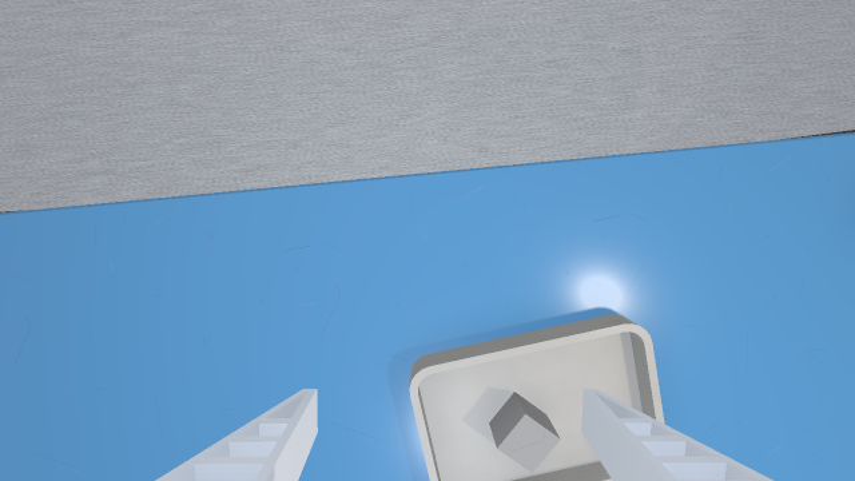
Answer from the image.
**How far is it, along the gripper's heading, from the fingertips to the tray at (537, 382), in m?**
0.249

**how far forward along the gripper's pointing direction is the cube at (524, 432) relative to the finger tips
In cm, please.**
21.1

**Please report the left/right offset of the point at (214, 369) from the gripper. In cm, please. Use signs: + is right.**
-19.2

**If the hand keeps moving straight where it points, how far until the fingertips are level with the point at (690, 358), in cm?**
25.3

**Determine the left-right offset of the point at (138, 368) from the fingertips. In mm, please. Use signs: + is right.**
-259

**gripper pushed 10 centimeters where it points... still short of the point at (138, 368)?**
yep

